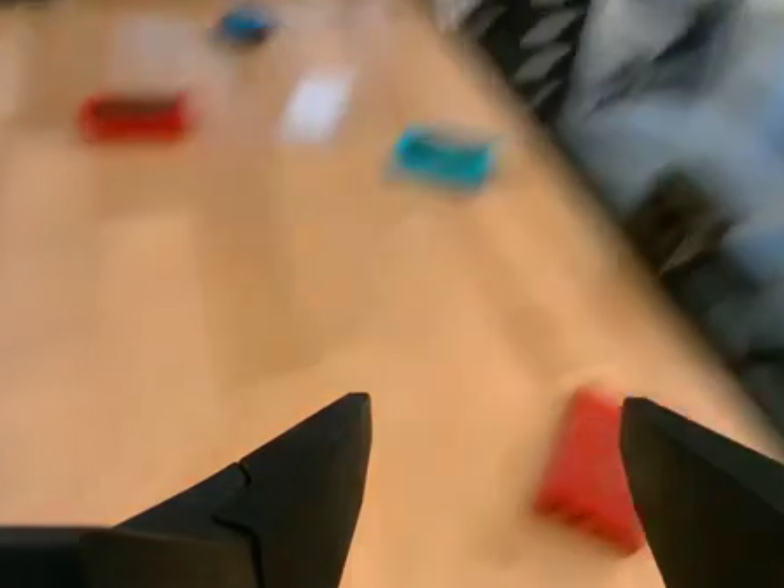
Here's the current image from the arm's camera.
Slicing the image top to bottom at a point between the red block at (585, 499) and the red charger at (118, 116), would the red block at (585, 499) be in the left or right half?

right

Applying a synthetic depth-of-field filter focused right near the lens, which would lose more detail, the red charger or the red block at (585, 499)?

the red charger

Plotting raw top-origin pixel (x, y) centers on a standard y-up chart, which point sits nearer the chart's top, the red block at (585, 499) or the red charger?

the red block

Advising a photographer using on-camera flash on two matching objects: which risks being underexposed, the red block at (585, 499) or the red charger?

the red charger

Which way should the gripper move sideways to bump into the red charger, left or right, from the camera's view?

left

Suppose the red block at (585, 499) gets flicked horizontally so it leaves the picture as soon as possible. Does it go left or right?

right

